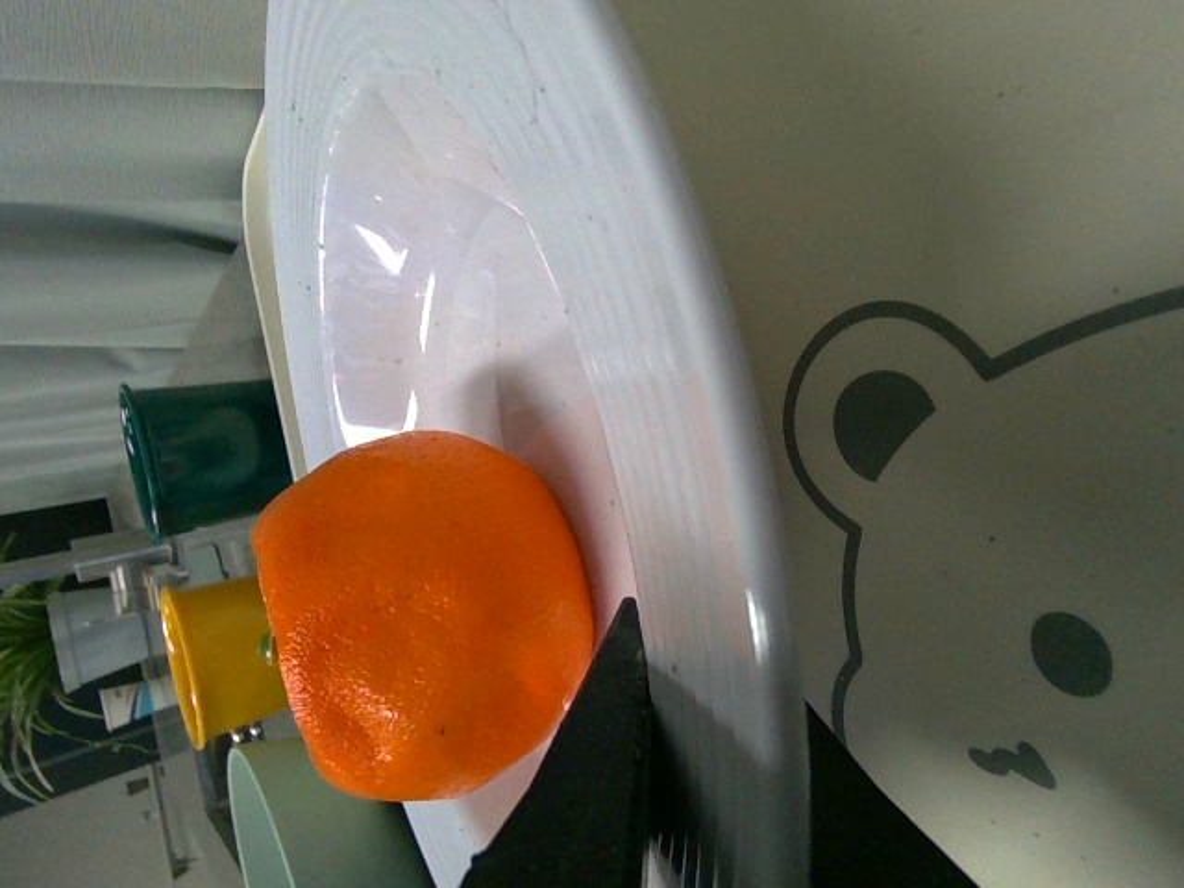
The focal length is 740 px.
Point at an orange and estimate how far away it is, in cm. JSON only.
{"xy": [426, 587], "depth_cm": 12.3}
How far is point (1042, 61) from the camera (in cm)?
8.1
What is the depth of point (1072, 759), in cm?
9.2
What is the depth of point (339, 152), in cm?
15.3
